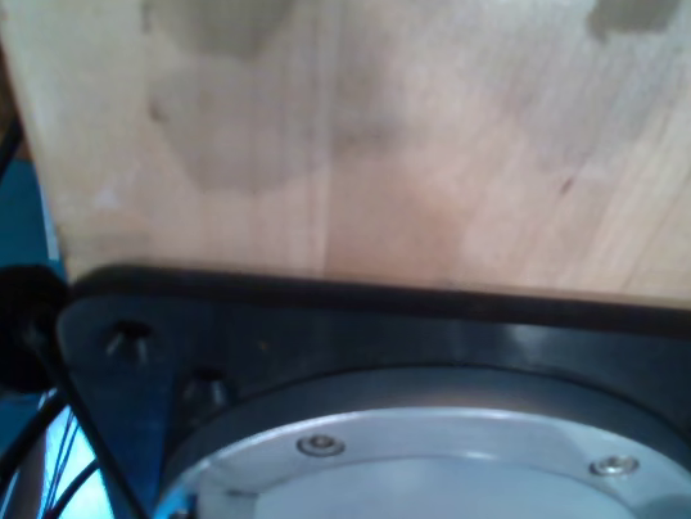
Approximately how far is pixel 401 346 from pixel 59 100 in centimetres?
6.7

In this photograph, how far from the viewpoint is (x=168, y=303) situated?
133 millimetres

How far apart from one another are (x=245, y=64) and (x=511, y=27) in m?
0.04

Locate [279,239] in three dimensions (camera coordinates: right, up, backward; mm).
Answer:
(-11, 3, -127)

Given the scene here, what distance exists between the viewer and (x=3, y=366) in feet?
0.47

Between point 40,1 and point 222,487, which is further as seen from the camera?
point 222,487

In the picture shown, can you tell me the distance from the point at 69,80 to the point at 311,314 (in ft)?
0.17

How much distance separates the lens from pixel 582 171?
0.11m

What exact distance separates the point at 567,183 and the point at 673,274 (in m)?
0.03

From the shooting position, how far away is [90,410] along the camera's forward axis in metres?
0.16

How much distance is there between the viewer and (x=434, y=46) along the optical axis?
0.329 feet

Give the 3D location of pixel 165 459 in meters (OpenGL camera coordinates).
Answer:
(-0.035, -0.039, -0.153)

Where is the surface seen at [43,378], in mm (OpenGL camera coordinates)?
(-57, -22, -149)

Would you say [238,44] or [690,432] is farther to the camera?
[690,432]

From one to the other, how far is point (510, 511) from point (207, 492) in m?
0.06

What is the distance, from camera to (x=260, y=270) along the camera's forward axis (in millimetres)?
133

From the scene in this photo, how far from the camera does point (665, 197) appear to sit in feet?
0.38

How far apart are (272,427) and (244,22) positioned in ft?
0.23

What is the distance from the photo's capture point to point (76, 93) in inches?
4.27

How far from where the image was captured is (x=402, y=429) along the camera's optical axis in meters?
0.14
